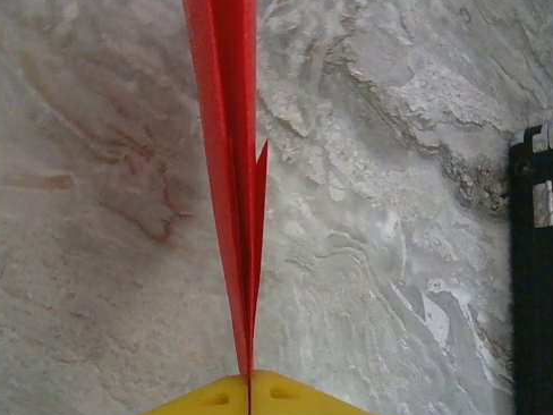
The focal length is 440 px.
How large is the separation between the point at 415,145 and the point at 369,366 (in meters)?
0.142

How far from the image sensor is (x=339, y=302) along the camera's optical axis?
23.6 cm

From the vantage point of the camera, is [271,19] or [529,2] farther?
[529,2]

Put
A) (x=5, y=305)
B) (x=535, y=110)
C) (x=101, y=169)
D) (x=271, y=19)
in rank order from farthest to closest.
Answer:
(x=535, y=110) → (x=271, y=19) → (x=101, y=169) → (x=5, y=305)

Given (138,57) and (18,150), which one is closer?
(18,150)

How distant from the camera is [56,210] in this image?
16.0 centimetres

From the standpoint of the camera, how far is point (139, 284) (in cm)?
17.5

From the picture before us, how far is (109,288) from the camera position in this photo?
16.7cm

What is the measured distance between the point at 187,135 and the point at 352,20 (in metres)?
0.142

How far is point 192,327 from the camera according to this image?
18.5 centimetres

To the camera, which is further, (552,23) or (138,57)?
(552,23)

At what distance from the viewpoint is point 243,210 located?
0.089m

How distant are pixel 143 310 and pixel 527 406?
10.99 inches

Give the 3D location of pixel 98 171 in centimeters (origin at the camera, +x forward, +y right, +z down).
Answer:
(17.2, -7.1, -1.4)

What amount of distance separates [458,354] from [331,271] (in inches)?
4.72

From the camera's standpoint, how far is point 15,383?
0.469 ft

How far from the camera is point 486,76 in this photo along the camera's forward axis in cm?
36.1

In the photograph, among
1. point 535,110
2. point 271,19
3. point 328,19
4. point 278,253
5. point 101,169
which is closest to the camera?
point 101,169

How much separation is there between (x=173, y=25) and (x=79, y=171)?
0.083 metres

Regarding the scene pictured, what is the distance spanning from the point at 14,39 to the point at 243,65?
0.121 m

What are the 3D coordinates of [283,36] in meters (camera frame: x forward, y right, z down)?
(0.242, 0.004, -0.091)

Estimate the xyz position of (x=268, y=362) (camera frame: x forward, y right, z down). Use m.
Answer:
(0.204, -0.004, 0.073)

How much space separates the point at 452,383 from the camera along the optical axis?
0.282 metres
